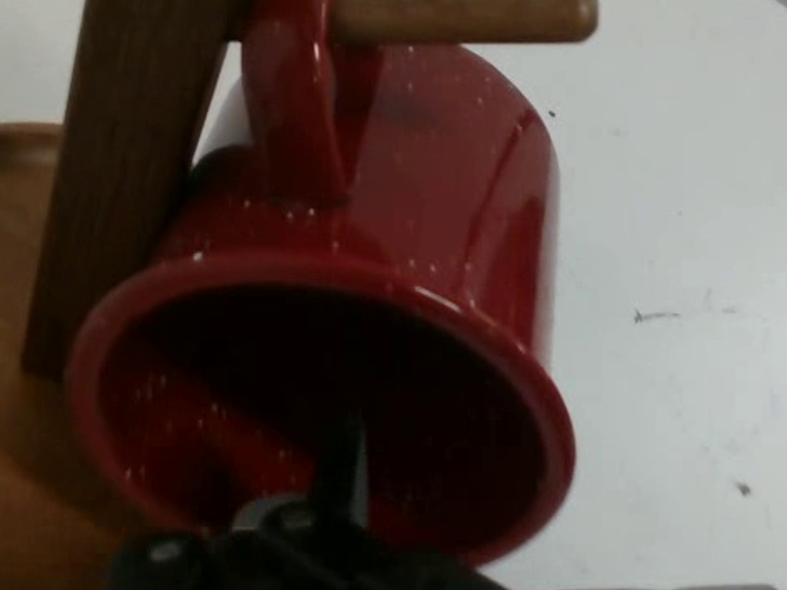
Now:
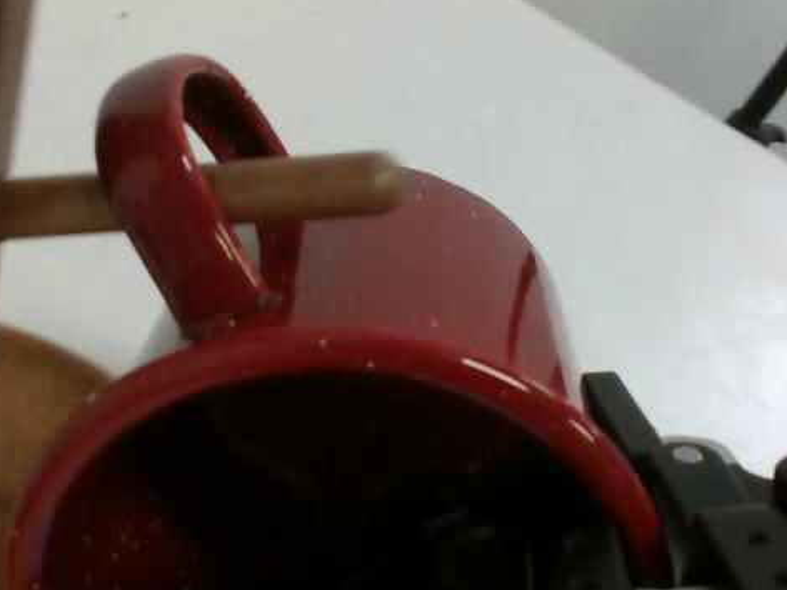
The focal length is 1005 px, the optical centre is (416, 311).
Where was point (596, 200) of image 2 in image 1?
[712, 110]
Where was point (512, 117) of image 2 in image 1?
[636, 23]
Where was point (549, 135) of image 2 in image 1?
[670, 44]
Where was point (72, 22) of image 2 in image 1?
out of view
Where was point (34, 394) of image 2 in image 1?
hidden
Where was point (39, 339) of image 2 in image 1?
hidden
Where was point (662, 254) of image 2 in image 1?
[773, 167]
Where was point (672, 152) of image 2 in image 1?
out of view
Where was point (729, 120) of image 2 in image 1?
out of view
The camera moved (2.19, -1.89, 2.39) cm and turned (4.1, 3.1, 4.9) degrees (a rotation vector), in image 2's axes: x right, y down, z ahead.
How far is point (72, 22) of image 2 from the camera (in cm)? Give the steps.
Same point in image 1: out of view, so can't triangulate
Depth ≈ 39.6 cm
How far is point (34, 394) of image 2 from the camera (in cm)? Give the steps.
Same point in image 1: hidden, so can't triangulate
Depth ≈ 27.6 cm
